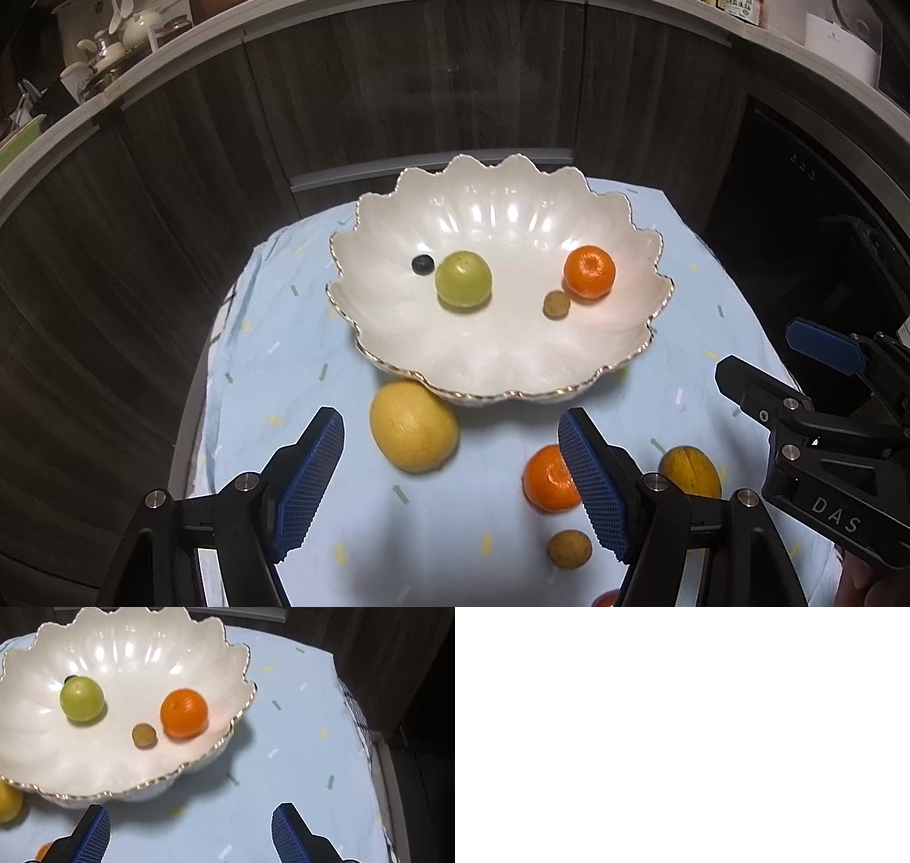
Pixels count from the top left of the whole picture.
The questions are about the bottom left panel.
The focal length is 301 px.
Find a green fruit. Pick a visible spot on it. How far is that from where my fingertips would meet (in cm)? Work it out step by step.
Where the fingertips would meet: at (193, 812), depth ≈ 12.9 cm
Green fruit: at (82, 699), depth ≈ 28.8 cm
Forward = object depth − fingertip depth = 28.8 − 12.9 = 15.9 cm
Right of the fingertips ≈ -11.1 cm
Down from the fingertips ≈ -6.8 cm
Distance = √(forward² + right² + down²) = √(15.9² + (-11.1)² + (-6.8)²) = 20.5 cm
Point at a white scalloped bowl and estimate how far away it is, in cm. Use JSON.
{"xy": [30, 768], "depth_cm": 25.2}
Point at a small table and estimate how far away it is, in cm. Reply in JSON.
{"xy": [308, 735], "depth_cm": 30.1}
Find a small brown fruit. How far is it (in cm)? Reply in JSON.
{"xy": [143, 735], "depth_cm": 28.2}
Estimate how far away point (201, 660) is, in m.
0.34
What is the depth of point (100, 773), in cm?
27.1
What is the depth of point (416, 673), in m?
0.61
